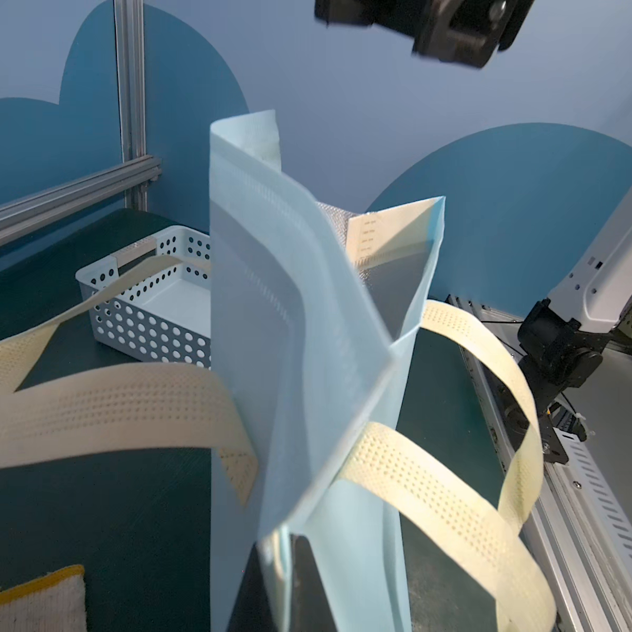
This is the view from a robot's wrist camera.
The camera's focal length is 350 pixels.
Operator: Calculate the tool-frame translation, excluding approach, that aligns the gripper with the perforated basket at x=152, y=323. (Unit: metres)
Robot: You'd move 0.147 m to the left and 0.069 m down.
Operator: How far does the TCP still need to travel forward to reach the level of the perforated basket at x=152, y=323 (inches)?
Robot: It's 11.2 in.
